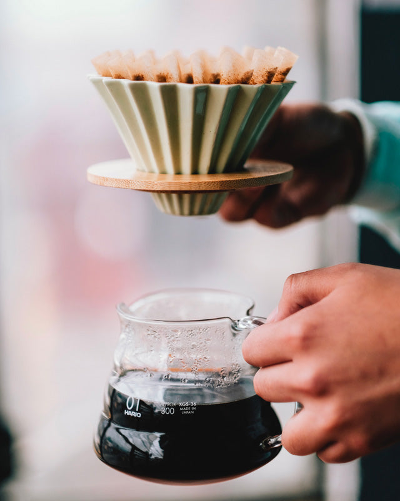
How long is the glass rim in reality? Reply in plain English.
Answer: My estimate is 85 millimeters.
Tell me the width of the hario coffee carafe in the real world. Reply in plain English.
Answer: It measures about 111 millimeters.
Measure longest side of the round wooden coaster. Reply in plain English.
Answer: It measures roughly 108 millimeters.
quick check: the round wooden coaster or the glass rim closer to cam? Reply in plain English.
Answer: The round wooden coaster, by the look of it.
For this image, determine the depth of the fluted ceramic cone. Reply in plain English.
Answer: The depth is 414 millimeters.
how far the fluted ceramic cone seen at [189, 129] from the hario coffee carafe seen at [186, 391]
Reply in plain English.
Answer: Somewhere around 148 millimeters.
